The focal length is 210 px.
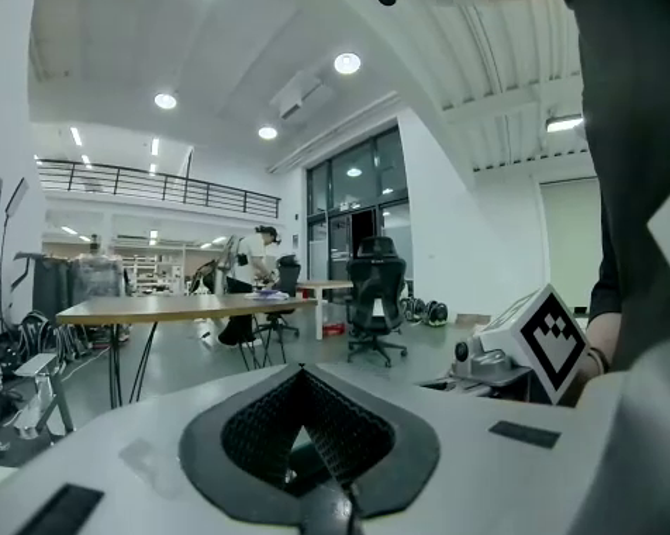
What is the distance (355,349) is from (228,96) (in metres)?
6.272

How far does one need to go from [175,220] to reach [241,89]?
3790mm

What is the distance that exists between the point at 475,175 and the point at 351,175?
3234mm

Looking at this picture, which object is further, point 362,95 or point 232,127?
point 232,127

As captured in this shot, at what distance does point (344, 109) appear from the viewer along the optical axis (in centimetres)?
481.8

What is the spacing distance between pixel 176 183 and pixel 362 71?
5.527 metres

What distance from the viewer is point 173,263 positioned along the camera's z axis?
192.15 inches

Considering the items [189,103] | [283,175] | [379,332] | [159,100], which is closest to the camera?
[379,332]

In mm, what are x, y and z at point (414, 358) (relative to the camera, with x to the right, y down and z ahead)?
(875, 973, 2192)

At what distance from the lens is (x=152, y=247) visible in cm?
448.9

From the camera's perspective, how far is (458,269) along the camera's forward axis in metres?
3.694

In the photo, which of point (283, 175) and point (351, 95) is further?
point (283, 175)

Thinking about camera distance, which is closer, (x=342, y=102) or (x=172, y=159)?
(x=342, y=102)

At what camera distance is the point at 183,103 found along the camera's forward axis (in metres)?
3.895

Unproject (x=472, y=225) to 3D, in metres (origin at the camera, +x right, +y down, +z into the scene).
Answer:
(2.458, -0.712, 3.519)

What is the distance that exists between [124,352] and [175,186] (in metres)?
5.203

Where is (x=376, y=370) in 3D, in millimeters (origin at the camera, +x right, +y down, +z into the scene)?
(405, 960, 1892)

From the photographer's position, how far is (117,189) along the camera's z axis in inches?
137.86

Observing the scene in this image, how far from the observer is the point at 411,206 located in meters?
4.206

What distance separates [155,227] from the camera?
4325mm

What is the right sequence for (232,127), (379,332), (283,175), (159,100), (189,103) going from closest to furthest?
(379,332) < (159,100) < (189,103) < (232,127) < (283,175)

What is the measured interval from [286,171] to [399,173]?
390.7 centimetres

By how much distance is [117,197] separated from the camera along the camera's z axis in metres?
3.249
